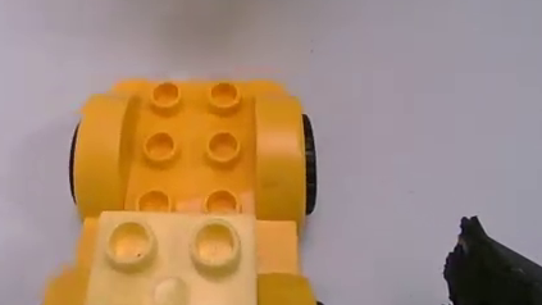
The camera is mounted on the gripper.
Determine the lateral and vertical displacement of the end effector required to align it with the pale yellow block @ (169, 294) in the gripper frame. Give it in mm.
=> 6 mm to the left, then 5 mm down
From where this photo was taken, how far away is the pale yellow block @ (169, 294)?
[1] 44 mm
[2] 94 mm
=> [2]
